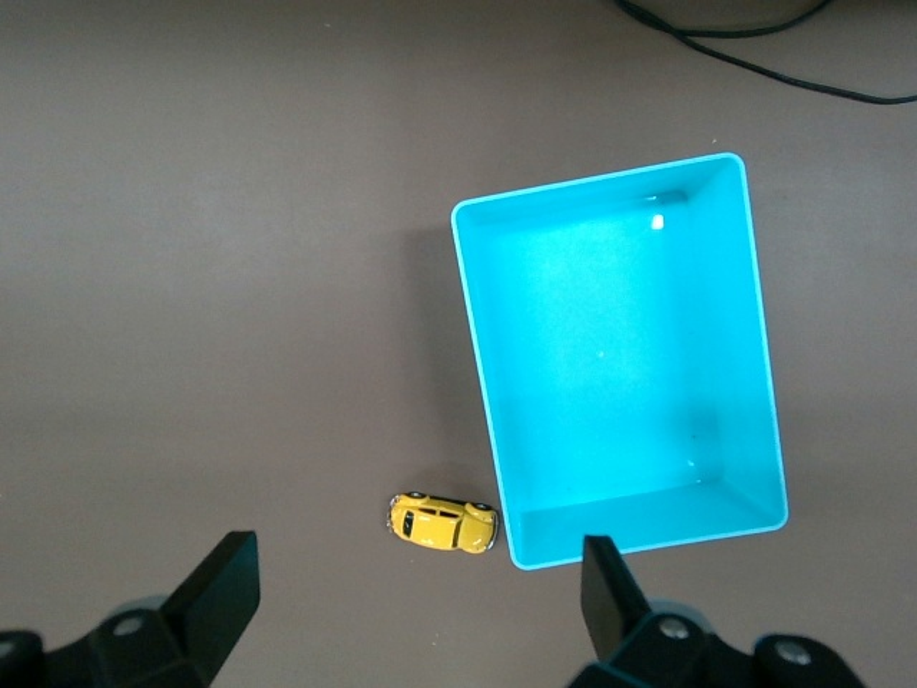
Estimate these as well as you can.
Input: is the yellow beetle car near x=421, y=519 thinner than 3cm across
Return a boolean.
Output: false
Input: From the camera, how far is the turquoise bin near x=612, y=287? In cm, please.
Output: 55.1
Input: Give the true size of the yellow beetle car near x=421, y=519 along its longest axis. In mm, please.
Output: 111
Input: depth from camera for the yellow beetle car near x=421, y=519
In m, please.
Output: 0.552
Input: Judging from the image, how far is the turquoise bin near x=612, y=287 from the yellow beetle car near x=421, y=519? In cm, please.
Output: 29.9
